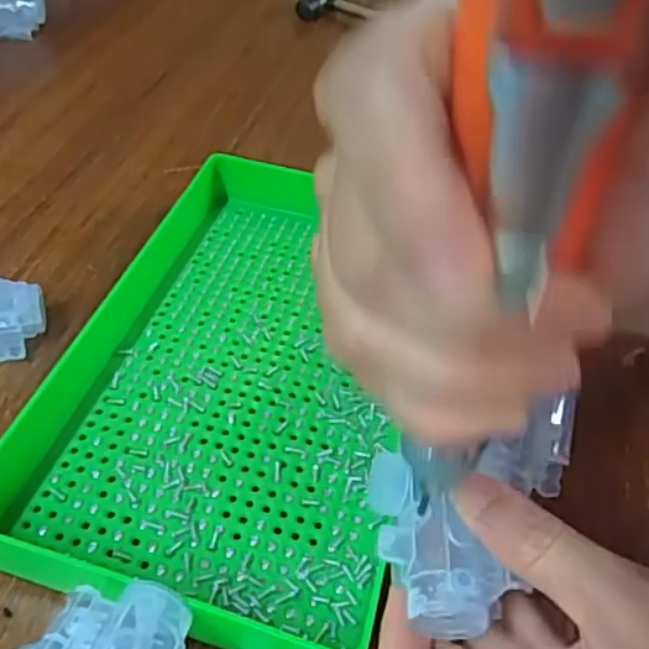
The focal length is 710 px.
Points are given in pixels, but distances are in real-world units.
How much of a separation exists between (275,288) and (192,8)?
38.9 cm

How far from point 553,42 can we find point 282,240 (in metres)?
0.299

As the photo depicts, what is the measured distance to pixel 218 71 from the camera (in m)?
0.541

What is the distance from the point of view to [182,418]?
305 mm

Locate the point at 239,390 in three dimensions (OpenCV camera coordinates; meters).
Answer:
(-0.040, 0.029, 0.317)

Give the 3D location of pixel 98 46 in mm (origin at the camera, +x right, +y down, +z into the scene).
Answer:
(-192, -235, 574)

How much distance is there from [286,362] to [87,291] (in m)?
0.124

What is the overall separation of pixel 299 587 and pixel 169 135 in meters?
0.329

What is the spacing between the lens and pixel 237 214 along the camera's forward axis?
40.5 cm

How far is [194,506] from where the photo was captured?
0.277m

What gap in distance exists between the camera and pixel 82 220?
41.2 cm

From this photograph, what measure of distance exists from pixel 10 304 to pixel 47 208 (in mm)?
116

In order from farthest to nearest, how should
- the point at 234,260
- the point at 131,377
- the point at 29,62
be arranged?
1. the point at 29,62
2. the point at 234,260
3. the point at 131,377

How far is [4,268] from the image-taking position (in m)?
0.379

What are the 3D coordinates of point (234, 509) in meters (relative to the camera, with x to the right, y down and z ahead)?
(-0.037, 0.072, 0.278)

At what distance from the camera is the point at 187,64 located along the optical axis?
549 millimetres

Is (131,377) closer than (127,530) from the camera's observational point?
No

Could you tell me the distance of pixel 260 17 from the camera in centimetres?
61.3

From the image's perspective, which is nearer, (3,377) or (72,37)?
(3,377)

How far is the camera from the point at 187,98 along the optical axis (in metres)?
0.511

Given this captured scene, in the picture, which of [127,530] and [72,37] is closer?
[127,530]

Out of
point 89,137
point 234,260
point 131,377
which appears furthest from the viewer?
point 89,137

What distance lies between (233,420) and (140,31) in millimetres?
430
